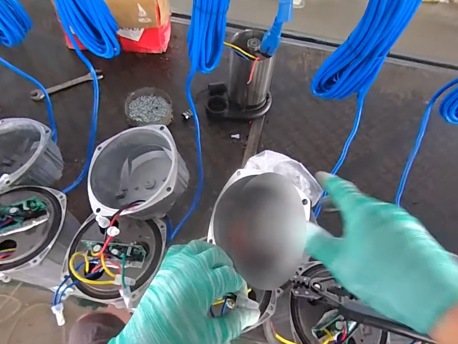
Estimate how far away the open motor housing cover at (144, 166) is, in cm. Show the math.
Edges: (88, 173), (189, 173)
True size ≈ 15.5 cm
Size in the image = 189 − 88 = 101 px
Focal length ≈ 270 px
Depth = focal length × true size ÷ size in the image = 270 × 15.5 ÷ 101 = 41.4 cm
